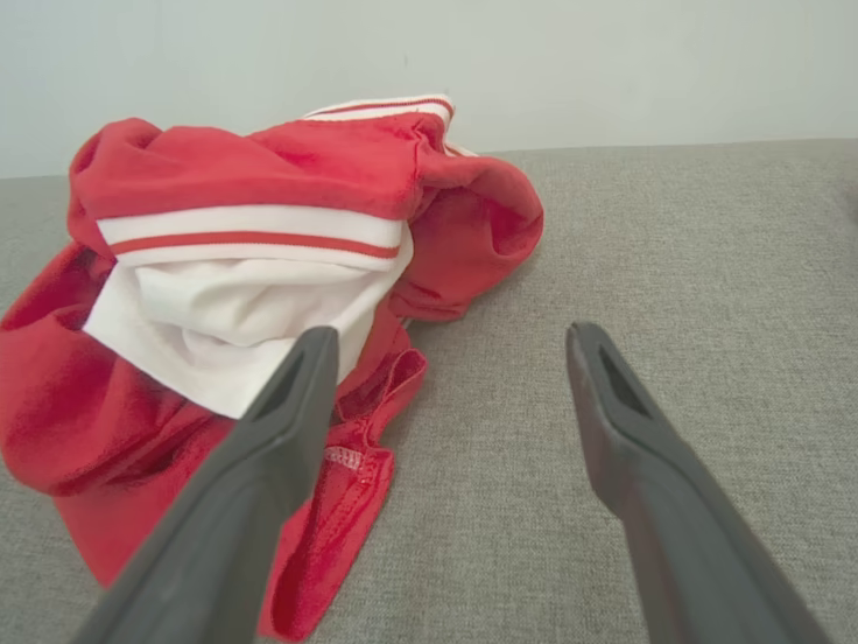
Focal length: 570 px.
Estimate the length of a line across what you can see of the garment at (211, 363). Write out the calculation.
Physical size ≈ 18.9 cm
Edge pixels: (92, 571), (361, 103)
Apparent size = √((361 − 92)² + (571 − 103)²) = 540 px
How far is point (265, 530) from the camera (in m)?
0.077
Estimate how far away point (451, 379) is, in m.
0.234
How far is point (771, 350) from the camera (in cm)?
23.3
